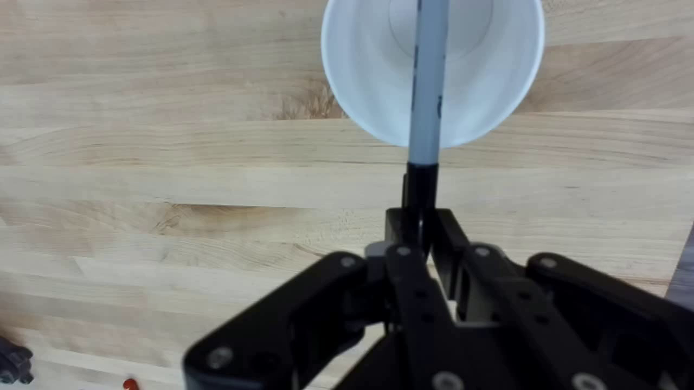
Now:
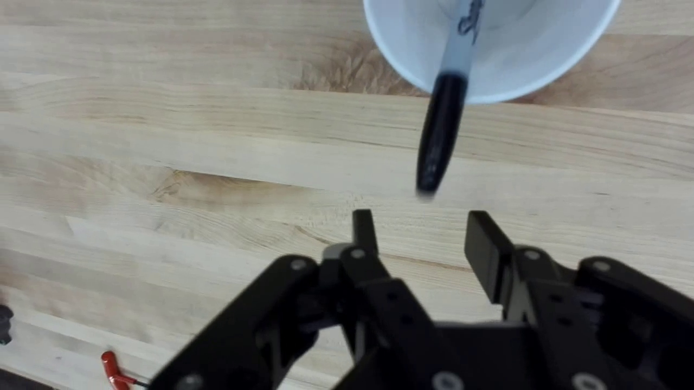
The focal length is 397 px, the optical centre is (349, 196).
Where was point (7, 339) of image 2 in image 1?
[29, 378]
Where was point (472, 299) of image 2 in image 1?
hidden
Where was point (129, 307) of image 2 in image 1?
[144, 335]
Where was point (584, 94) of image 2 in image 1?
[543, 100]
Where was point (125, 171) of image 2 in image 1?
[126, 210]
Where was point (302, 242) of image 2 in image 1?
[301, 259]
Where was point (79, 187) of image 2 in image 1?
[83, 229]
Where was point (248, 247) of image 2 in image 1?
[251, 268]
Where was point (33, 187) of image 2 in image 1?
[39, 233]
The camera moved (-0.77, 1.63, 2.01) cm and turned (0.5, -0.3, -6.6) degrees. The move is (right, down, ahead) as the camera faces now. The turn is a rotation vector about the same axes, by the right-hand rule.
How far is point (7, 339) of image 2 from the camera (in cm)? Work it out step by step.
Same point in image 1: (29, 378)
Lens distortion: small
With the camera's turn undone = (29, 378) rotated by (-0.5, 0.3, 6.6) degrees = (12, 343)
Shift in x = 12 - 7 = 5 px, too small to triangulate
Estimated depth ≈ 72.7 cm
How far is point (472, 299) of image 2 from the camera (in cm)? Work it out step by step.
Same point in image 1: hidden, so can't triangulate
Estimated depth ≈ 35.3 cm
